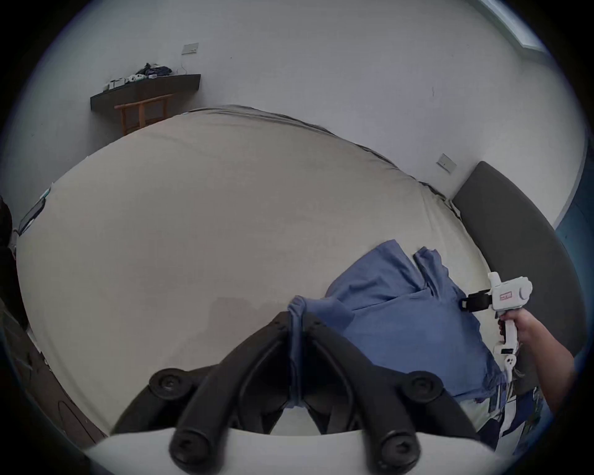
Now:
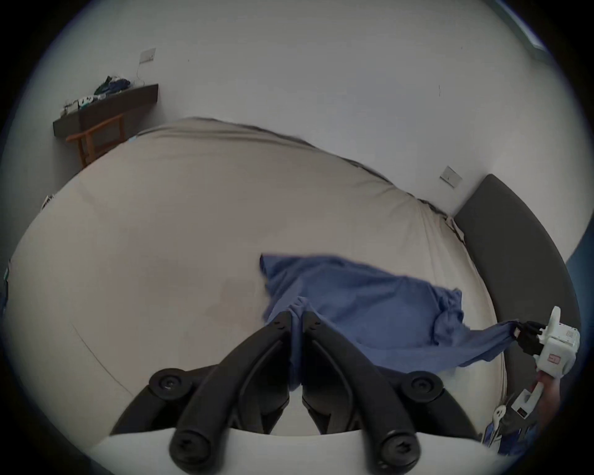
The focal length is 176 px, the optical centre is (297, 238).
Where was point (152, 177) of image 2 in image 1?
[223, 134]
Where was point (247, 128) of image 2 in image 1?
[280, 116]
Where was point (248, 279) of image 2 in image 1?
[306, 183]
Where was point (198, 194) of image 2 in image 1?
[263, 146]
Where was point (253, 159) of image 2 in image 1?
[292, 135]
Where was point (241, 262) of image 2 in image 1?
[300, 176]
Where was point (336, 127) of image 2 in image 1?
[351, 119]
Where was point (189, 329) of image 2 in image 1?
[274, 197]
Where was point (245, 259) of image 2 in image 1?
[302, 176]
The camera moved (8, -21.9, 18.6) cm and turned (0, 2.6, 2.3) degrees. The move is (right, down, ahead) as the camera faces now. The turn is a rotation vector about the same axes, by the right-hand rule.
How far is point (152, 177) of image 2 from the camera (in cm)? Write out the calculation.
Match in image 1: (223, 134)
Lens distortion: too large to triangulate
Depth by eye ≈ 36.6 cm
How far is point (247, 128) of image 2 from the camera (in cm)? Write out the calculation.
Match in image 1: (280, 116)
Lens distortion: too large to triangulate
Depth by eye ≈ 80.9 cm
